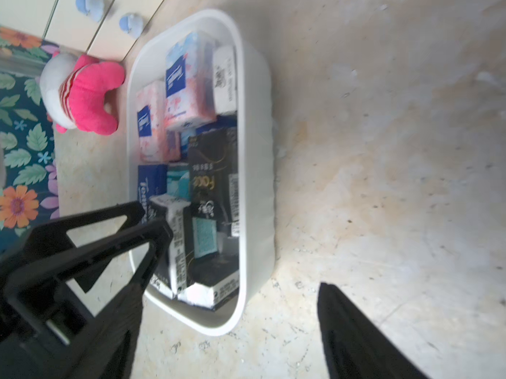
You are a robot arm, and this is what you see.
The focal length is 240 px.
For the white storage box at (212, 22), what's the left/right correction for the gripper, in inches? left: 0.3
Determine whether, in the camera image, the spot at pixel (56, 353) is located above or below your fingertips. Below
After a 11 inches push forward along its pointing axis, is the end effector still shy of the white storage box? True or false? False
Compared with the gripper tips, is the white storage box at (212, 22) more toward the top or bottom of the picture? Top
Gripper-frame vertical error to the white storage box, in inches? up: 3.7
